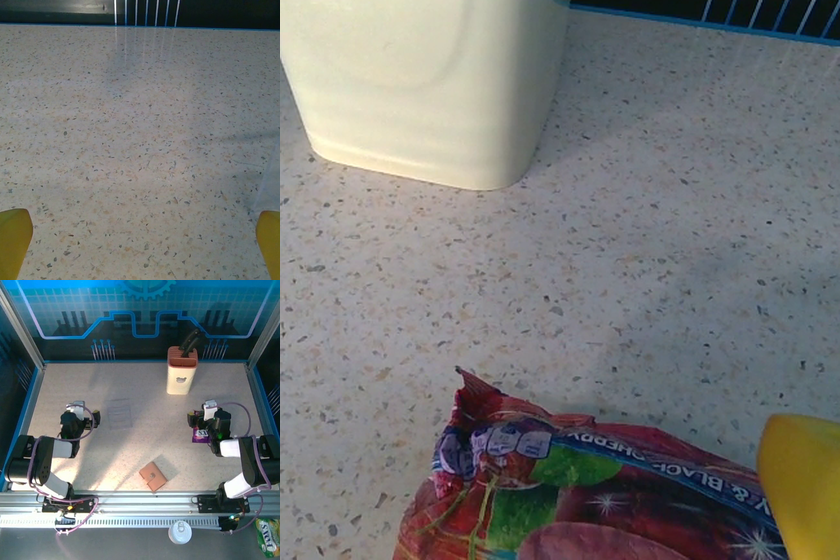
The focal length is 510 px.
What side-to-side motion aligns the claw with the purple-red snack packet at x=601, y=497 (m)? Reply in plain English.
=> The side-to-side move that centers the gripper on the purple-red snack packet at x=601, y=497 is 0.023 m to the right.
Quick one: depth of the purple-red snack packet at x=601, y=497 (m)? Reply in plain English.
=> By my estimate, the purple-red snack packet at x=601, y=497 is 0.119 m from the camera.
